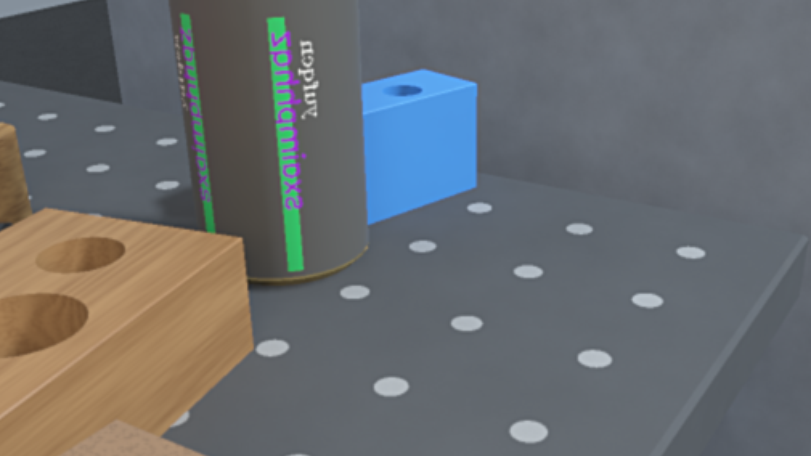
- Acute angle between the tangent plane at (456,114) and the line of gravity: 0 deg
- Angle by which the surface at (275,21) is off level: 90 deg
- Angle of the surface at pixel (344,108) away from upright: 0 deg
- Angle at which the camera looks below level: 23 deg
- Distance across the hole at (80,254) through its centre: 2.6 centimetres
